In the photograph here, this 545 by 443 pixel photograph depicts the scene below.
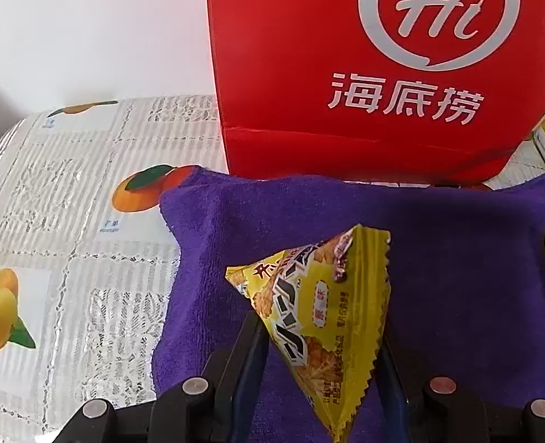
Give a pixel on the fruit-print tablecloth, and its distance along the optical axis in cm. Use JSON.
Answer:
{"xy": [44, 237], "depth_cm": 22.7}

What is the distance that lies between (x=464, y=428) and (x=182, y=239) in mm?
192

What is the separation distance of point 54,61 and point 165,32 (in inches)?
5.06

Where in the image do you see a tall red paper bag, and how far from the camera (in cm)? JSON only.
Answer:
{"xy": [407, 14], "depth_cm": 13.3}

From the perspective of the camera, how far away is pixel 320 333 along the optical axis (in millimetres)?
84

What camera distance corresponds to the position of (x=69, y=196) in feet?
0.817

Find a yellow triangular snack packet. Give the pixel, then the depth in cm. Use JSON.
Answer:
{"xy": [323, 321], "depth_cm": 8.4}

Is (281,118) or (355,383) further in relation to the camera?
(281,118)

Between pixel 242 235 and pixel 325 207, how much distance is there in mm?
54

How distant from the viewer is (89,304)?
0.201m

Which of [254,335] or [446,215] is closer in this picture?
[254,335]

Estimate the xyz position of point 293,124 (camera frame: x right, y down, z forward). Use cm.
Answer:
(1.2, -6.1, 21.0)

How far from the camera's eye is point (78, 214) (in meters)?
0.239

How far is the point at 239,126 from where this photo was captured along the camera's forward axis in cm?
21.6

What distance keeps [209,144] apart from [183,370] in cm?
18.7

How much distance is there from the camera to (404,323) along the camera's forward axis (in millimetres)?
188

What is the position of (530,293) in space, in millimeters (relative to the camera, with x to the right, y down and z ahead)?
(186, 52, 193)

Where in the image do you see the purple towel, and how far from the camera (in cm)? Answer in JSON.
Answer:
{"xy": [462, 249], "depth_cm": 20.7}

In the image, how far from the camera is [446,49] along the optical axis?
146mm

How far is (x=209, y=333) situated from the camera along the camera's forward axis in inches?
6.30

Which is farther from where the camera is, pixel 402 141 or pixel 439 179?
pixel 439 179
